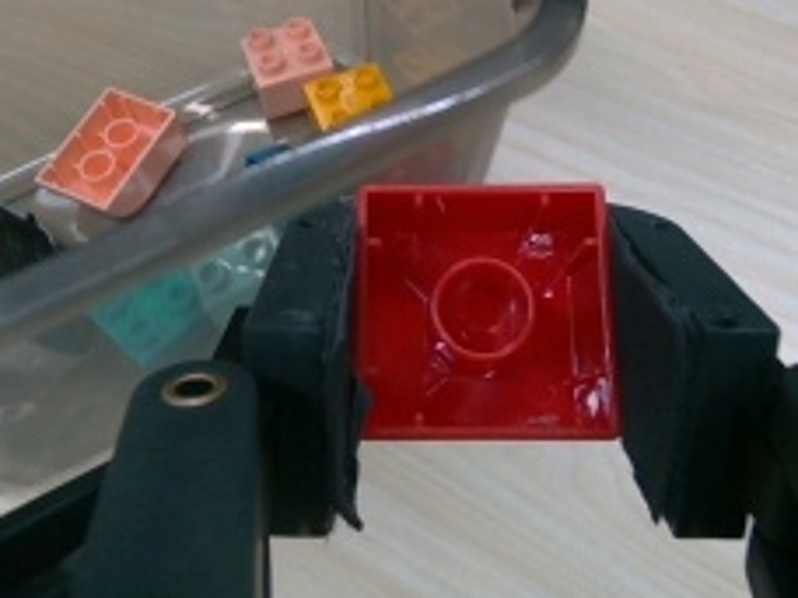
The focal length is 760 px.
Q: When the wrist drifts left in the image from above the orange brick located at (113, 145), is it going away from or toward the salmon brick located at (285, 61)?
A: away from
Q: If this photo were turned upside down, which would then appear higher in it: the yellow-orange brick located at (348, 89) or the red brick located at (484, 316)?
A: the red brick
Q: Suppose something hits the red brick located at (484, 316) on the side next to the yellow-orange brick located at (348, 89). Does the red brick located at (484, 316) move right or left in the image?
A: right
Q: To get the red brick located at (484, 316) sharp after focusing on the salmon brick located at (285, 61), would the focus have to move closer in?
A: yes
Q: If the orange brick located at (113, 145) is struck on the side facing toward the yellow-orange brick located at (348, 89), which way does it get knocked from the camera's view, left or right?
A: left
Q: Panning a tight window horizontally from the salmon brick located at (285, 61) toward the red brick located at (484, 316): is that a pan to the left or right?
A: right
